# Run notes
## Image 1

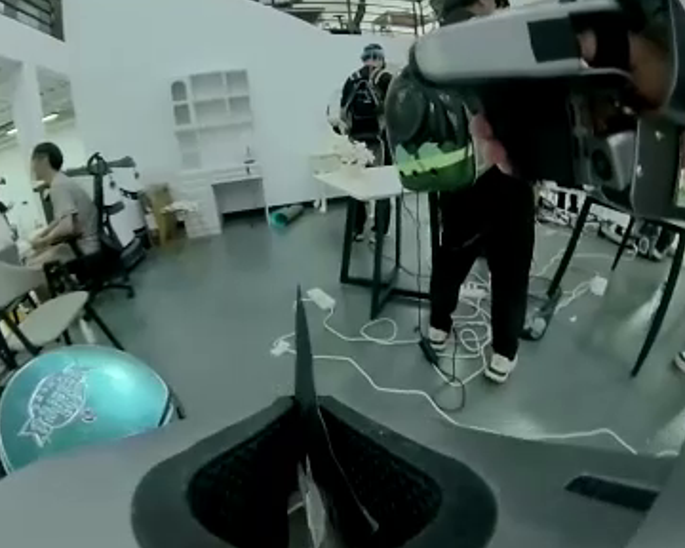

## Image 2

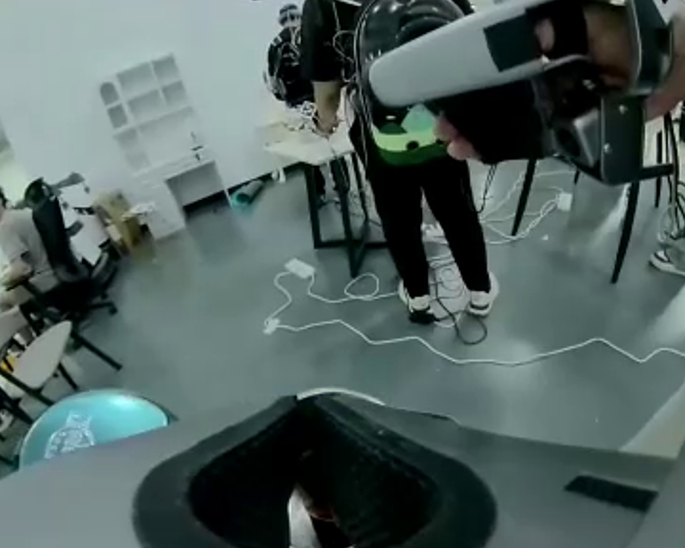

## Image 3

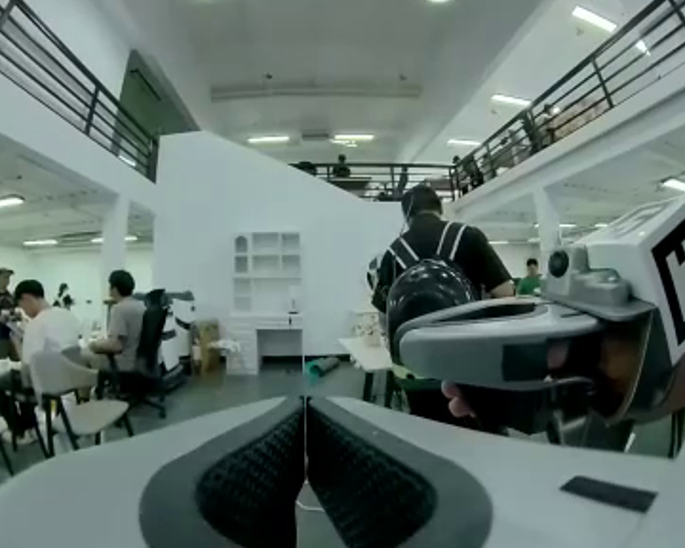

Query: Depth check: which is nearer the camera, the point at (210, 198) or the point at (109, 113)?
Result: The closer one is the point at (109, 113).
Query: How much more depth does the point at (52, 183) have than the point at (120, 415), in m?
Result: Roughly 1.47m farther from the camera.
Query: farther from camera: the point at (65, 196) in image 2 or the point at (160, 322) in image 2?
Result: The point at (65, 196) in image 2, by depth.
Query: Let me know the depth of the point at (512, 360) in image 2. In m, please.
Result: I'd say 1.12m.
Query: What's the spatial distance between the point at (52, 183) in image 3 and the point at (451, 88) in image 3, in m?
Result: I get 8.24m.
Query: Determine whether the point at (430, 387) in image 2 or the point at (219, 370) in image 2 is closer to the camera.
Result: The point at (430, 387) in image 2 is closer.
